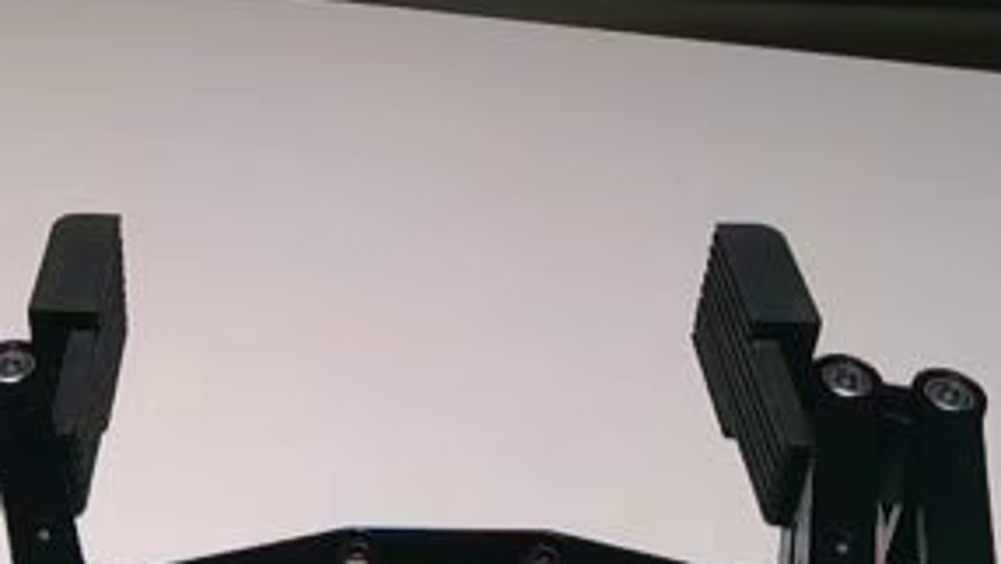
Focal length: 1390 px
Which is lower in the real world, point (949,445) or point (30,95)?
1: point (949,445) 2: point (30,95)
2
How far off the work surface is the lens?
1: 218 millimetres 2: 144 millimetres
1
